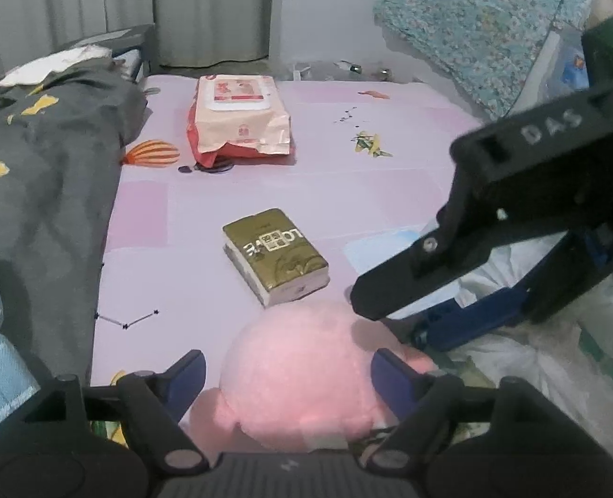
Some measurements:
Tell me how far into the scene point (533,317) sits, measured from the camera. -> 15.8 centimetres
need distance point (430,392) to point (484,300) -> 10.1 centimetres
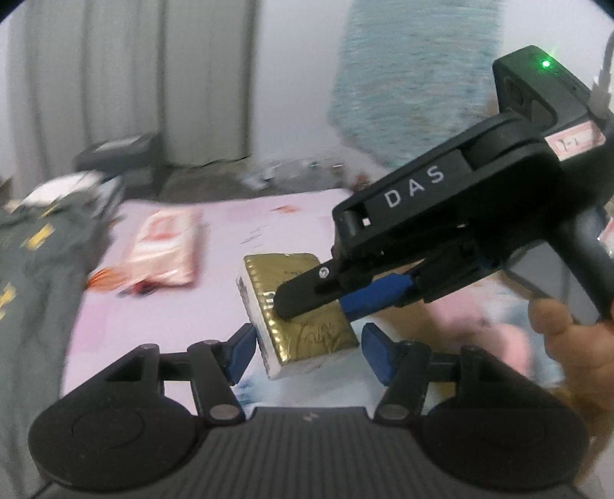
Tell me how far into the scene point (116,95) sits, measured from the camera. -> 158.6 centimetres
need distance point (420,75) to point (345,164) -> 94.1 centimetres
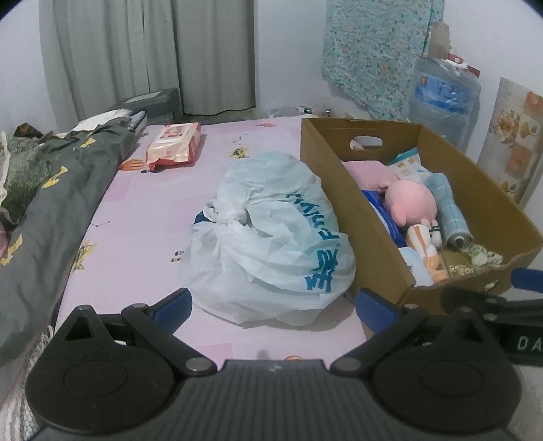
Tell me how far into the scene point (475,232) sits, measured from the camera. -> 35.5 centimetres
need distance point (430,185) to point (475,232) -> 12.6 centimetres
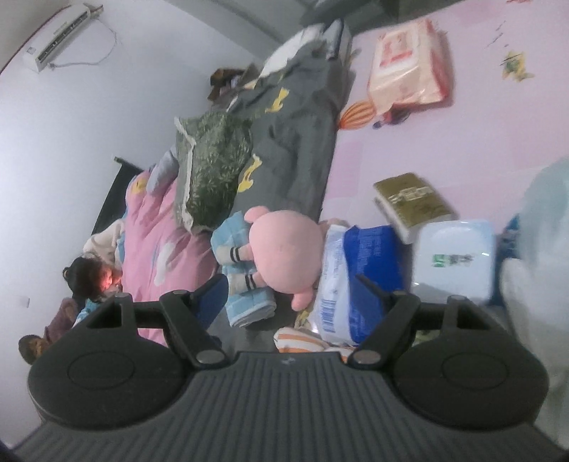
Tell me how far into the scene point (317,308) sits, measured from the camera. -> 26.8 centimetres
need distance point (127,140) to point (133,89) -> 56.2 centimetres
